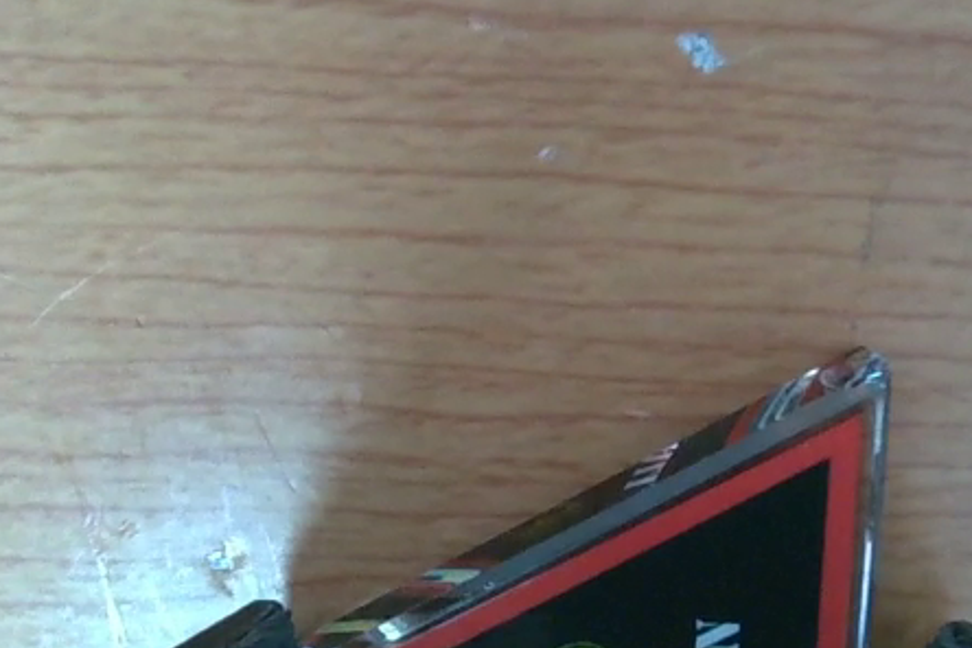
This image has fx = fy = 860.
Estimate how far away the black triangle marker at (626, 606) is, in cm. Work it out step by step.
Real span ≈ 5.0 cm
Endpoints: (404, 588), (869, 627)
Span in pixels = √((869 − 404)² + (627 − 588)²) = 467 px
Depth = focal length × real span ÷ span in pixels = 860 × 5.0 ÷ 467 = 9.2 cm
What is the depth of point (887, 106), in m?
0.08
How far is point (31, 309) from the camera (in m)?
0.09
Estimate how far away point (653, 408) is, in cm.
9.0
